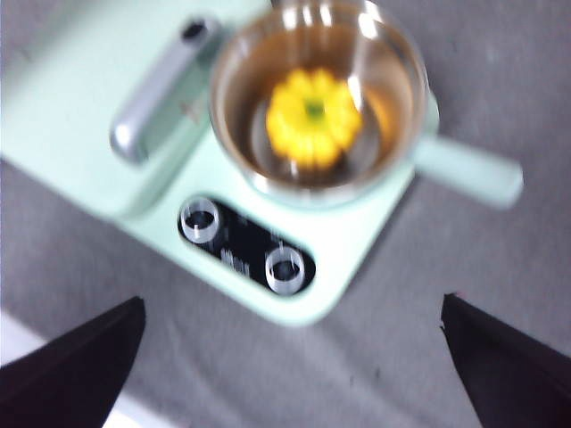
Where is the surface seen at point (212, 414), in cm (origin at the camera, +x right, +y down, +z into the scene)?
(-7.6, 19.2, 38.6)

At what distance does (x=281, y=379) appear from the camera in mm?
389

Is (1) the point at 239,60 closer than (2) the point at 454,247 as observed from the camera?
Yes

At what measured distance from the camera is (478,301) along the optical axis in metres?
0.39

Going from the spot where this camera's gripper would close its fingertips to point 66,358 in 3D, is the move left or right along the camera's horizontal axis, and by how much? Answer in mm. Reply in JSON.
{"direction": "left", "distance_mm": 50}

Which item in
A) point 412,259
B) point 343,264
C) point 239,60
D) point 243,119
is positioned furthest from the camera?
point 412,259

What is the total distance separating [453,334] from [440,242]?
0.31m

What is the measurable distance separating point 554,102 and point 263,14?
32.5 cm

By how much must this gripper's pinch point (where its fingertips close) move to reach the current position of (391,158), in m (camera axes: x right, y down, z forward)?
(0.066, -0.067, 0.151)

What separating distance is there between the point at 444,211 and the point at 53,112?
37.5 cm

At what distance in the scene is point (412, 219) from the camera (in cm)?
41.0

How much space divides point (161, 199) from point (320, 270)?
157 mm

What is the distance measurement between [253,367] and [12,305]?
0.836 feet

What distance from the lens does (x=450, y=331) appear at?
0.379ft

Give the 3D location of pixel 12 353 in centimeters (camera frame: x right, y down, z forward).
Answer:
(-28.0, 14.1, 40.3)

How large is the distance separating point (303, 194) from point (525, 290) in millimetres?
262

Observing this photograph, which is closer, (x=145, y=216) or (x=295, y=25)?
(x=295, y=25)

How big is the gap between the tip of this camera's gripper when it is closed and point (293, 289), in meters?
0.22

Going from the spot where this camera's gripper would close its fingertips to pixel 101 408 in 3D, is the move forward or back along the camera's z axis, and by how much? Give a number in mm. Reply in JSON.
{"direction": "back", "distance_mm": 23}

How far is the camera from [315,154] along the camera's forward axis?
0.32 m

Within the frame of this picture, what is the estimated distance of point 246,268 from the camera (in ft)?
1.16

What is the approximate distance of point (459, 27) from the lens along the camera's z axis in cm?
44.2

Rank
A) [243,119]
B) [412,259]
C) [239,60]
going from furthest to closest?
[412,259]
[243,119]
[239,60]

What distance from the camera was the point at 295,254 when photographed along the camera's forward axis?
1.108 feet

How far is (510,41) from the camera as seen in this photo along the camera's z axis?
0.44 meters

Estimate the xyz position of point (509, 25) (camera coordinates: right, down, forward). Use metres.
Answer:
(0.236, -0.204, 0.439)

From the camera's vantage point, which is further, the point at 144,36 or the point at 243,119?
the point at 144,36
